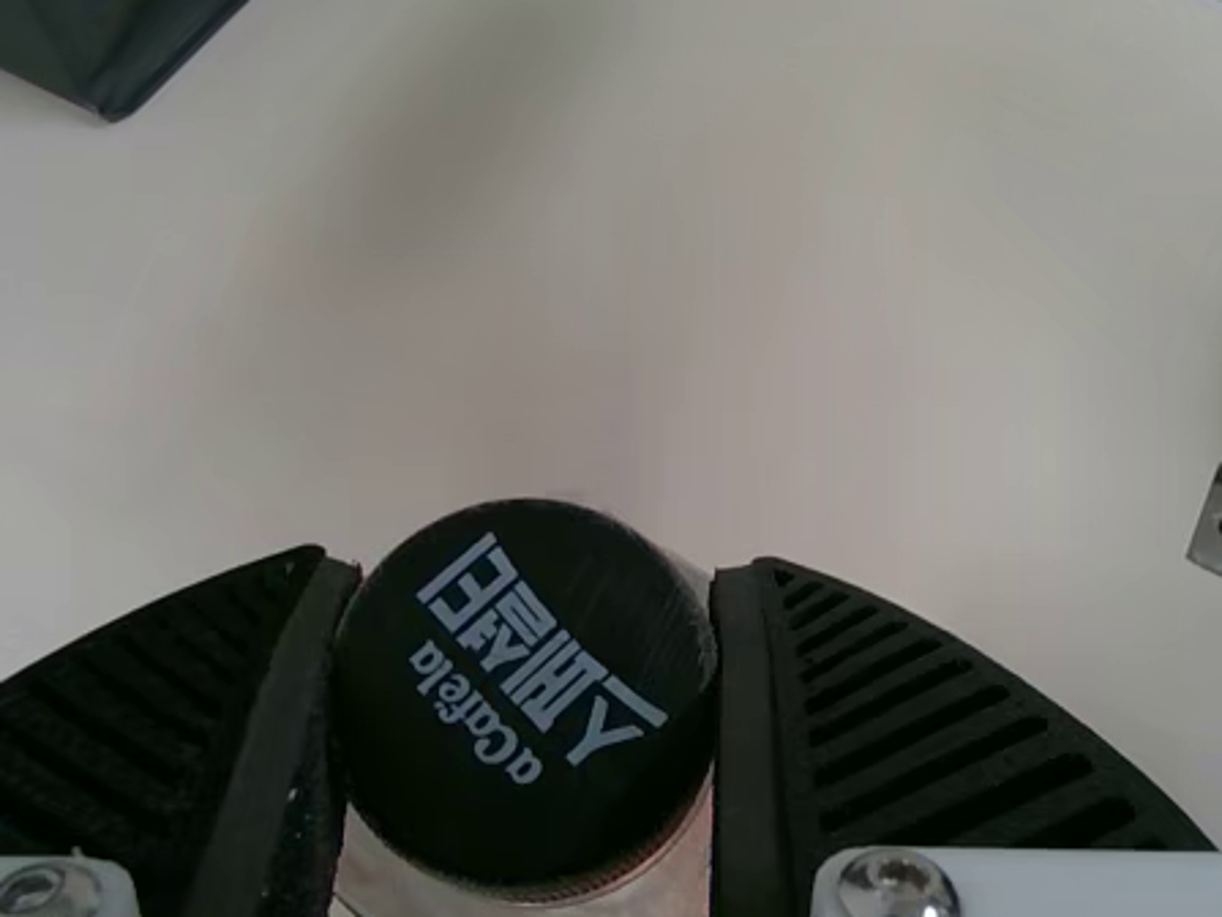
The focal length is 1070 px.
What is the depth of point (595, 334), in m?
0.377
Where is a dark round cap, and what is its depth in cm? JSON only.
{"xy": [522, 664], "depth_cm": 10.7}
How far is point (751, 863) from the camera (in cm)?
8.0
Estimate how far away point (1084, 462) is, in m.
0.354
